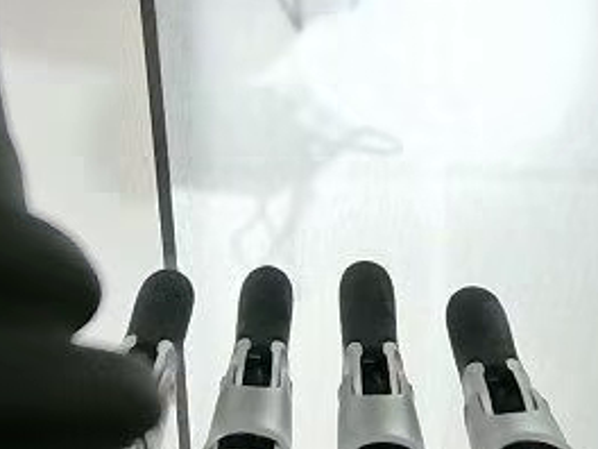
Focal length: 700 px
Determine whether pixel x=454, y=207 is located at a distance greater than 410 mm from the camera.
Yes.
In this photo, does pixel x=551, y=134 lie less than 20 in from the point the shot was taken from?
No.
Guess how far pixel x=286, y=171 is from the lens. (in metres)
0.620 m.
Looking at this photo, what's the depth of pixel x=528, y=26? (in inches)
22.9 in.
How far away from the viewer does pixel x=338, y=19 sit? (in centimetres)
58.2 cm.
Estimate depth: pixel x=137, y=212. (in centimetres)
54.5 cm.
